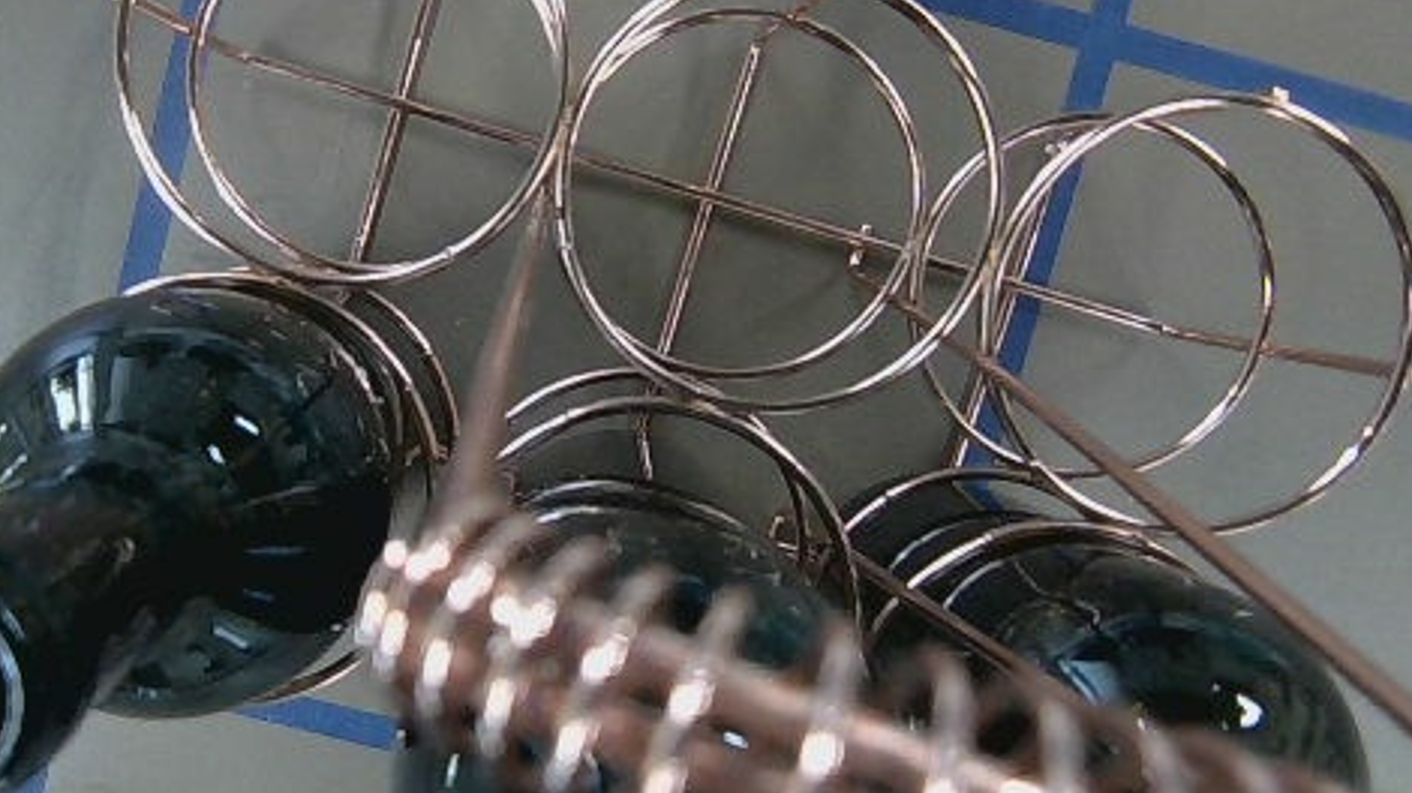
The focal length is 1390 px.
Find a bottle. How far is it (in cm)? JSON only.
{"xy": [157, 536], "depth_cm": 17.5}
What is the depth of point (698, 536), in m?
0.22
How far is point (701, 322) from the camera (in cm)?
38.1
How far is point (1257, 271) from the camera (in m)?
0.38
